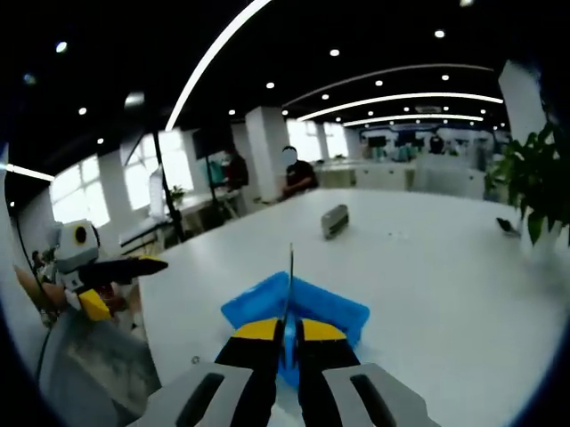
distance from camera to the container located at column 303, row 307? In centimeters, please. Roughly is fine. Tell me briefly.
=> Measured from the camera, the container located at column 303, row 307 is 28 centimeters away.
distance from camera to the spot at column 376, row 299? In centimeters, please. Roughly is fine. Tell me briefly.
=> Measured from the camera, the spot at column 376, row 299 is 27 centimeters away.
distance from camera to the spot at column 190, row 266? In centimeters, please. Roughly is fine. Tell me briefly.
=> Measured from the camera, the spot at column 190, row 266 is 51 centimeters away.
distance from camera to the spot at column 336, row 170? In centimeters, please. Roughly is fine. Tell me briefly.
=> Measured from the camera, the spot at column 336, row 170 is 316 centimeters away.
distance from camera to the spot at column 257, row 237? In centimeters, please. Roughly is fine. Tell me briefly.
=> Measured from the camera, the spot at column 257, row 237 is 63 centimeters away.
